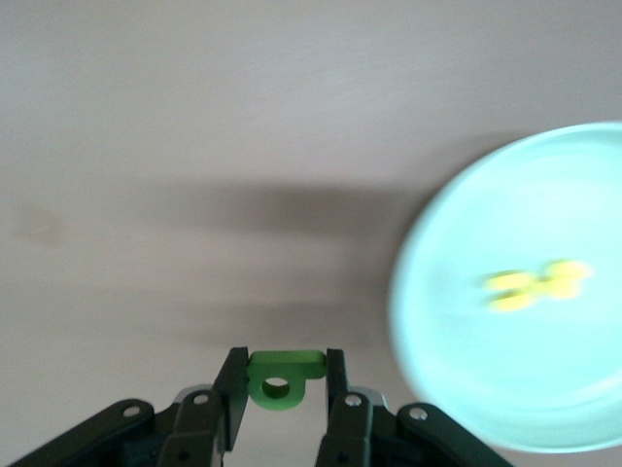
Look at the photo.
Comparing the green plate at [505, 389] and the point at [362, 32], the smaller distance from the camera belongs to the point at [362, 32].
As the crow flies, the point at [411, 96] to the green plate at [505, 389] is 20 centimeters.
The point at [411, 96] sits 22 centimeters from the camera.
